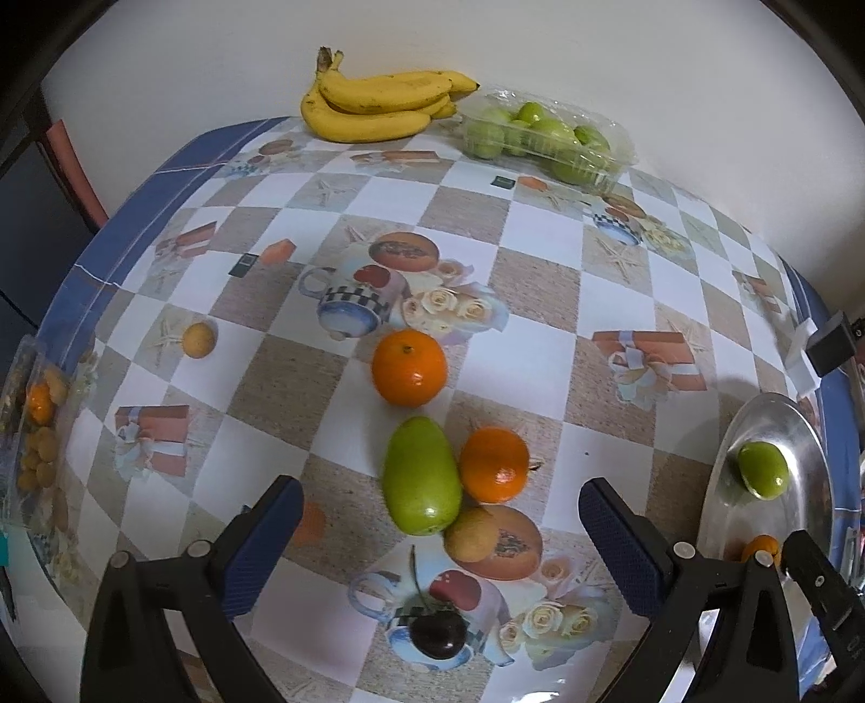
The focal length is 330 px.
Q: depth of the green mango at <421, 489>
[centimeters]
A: 13.6 cm.
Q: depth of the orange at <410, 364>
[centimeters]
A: 16.0 cm.
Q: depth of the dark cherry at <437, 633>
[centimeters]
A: 12.0 cm.
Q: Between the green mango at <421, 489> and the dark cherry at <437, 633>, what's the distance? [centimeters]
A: 7.1 cm.
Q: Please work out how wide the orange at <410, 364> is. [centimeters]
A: 3.9 cm.
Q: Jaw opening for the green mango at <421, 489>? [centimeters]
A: 3.4 cm.
